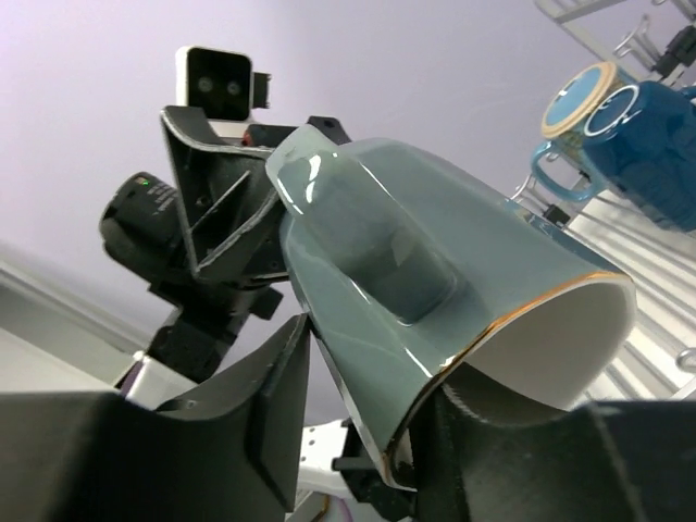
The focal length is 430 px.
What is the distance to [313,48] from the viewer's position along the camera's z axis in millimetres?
553

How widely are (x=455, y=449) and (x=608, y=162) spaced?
336 mm

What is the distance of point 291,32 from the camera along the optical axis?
1.791 feet

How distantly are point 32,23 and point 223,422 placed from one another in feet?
2.344

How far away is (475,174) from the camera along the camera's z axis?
607mm

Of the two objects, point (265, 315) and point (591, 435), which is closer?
point (591, 435)

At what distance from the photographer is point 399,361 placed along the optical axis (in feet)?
0.348

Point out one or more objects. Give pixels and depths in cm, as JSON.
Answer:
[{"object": "light blue mug", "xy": [576, 103], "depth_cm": 39.0}]

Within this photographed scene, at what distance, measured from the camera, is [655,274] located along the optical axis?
41.0cm

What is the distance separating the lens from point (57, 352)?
2.675 m

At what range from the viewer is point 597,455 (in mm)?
36

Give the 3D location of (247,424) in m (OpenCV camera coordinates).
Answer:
(-0.017, 0.024, 0.066)

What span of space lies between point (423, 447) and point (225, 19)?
0.596 meters

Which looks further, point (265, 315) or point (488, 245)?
point (265, 315)

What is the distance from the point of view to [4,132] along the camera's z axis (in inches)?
23.74

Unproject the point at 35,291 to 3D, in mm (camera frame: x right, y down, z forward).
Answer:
(-523, 39, 687)

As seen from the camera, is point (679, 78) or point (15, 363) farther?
point (15, 363)

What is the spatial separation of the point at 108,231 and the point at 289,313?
0.422 metres
